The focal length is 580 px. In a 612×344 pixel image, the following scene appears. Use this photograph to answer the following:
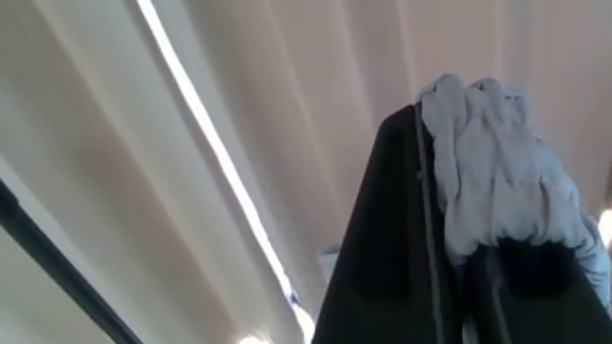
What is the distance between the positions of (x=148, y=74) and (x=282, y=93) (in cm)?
17.7

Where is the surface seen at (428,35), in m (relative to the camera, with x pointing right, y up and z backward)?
(0.165, 0.184, -0.754)

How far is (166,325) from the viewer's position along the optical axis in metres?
1.071

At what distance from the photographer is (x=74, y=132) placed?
2.551 ft

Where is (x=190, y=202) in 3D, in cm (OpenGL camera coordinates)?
(-16.5, -4.4, -89.4)

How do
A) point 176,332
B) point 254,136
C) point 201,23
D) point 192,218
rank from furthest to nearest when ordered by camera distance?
point 176,332 → point 192,218 → point 254,136 → point 201,23

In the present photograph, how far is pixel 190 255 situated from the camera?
1021 millimetres

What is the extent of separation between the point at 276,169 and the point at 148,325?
392 millimetres

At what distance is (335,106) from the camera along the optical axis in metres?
0.806

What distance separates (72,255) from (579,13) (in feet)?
2.602

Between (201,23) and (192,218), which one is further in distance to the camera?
(192,218)

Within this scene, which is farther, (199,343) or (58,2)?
(199,343)

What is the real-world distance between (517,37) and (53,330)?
2.881 ft

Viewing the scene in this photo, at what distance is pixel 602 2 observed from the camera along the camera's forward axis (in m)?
0.754

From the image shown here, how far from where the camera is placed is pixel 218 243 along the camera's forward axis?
3.142ft

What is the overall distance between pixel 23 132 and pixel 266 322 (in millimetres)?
577

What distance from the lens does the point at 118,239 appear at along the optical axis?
0.909 m

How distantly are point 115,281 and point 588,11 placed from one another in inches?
32.09

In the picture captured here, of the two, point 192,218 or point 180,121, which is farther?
point 192,218

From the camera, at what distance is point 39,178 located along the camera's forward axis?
771 millimetres

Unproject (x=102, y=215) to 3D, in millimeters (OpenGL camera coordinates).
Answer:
(-279, -59, -867)

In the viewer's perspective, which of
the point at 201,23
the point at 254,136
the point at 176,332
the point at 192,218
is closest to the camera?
the point at 201,23

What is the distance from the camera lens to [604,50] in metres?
0.814
